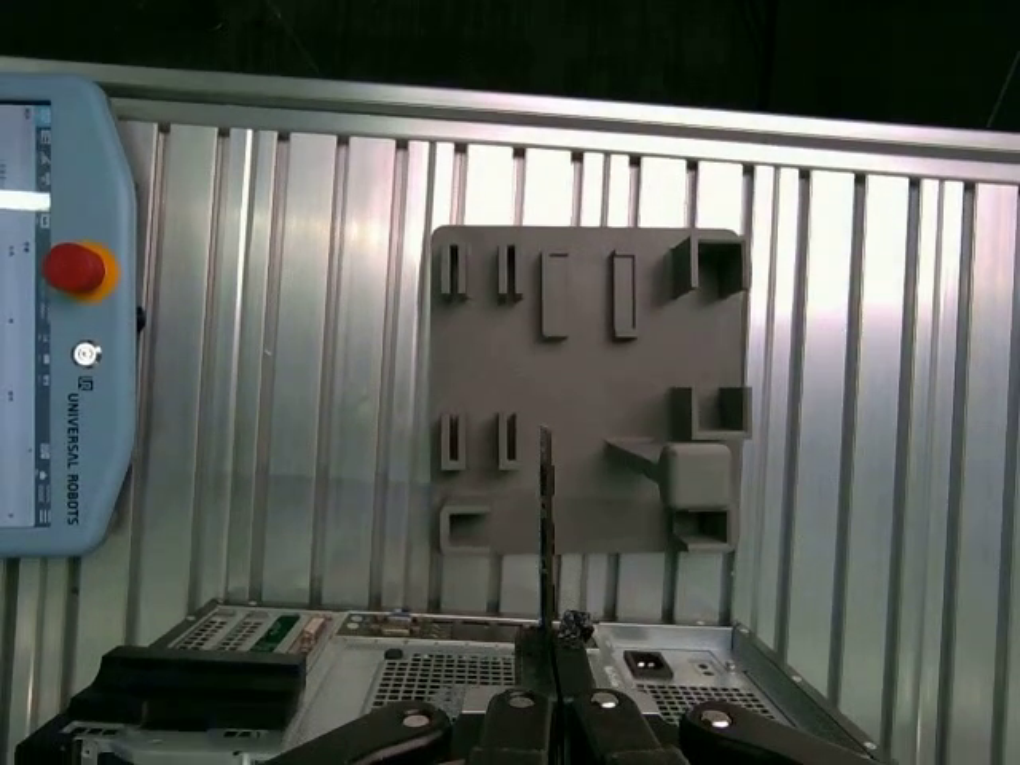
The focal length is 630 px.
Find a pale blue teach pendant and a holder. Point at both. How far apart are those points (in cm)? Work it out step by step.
Pale blue teach pendant: at (50, 319), depth ≈ 37.8 cm
Holder: at (590, 383), depth ≈ 42.0 cm
Offset across the image ≈ 33.5 cm
Depth offset = 42.0 - 37.8 = 4.2 cm
Total distance = √(offset across the image² + depth offset²) = √(33.5² + 4.2²) = 33.8 cm
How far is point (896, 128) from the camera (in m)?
0.437
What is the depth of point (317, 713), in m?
0.281
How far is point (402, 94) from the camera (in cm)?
42.1
